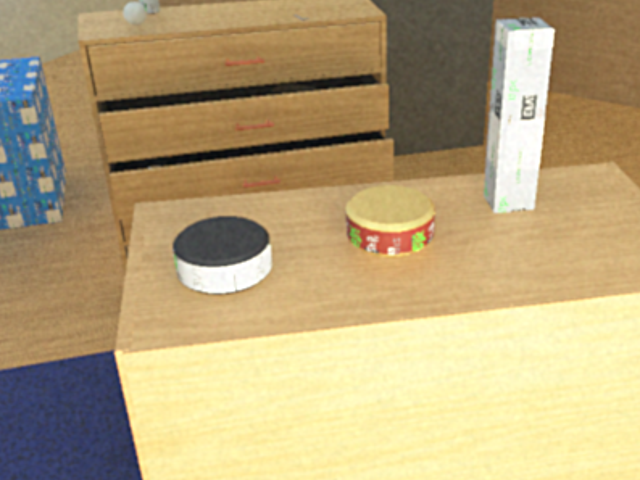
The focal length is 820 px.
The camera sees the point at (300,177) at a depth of 92.7 in.
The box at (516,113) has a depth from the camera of 30.4 in.
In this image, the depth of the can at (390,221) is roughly 29.7 in.
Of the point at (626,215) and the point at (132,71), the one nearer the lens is the point at (626,215).
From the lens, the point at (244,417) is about 28.1 in away.
